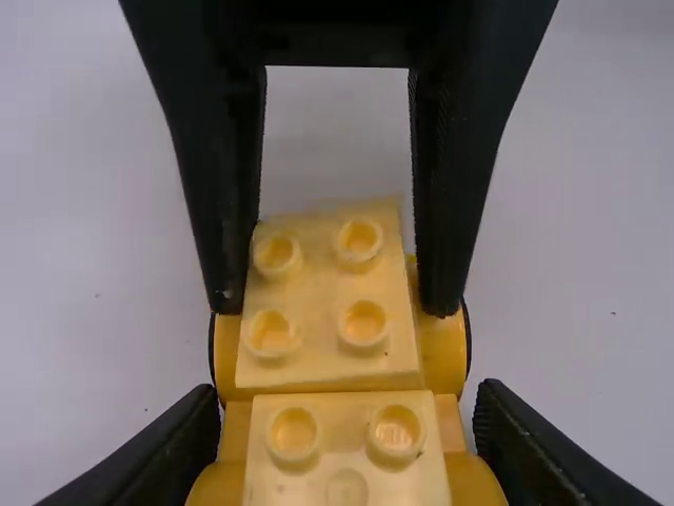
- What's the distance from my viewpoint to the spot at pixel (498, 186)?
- 16.7 cm
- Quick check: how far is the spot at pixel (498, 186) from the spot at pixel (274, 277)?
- 12.2 cm
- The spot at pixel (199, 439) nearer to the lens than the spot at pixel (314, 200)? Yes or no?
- Yes
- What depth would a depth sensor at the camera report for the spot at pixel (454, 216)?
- 7.3 cm
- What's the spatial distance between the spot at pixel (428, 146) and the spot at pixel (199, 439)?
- 6.4 cm
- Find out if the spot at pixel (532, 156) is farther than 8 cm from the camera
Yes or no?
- Yes
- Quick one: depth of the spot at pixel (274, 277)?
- 7.7 cm
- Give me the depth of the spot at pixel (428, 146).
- 7.4 cm
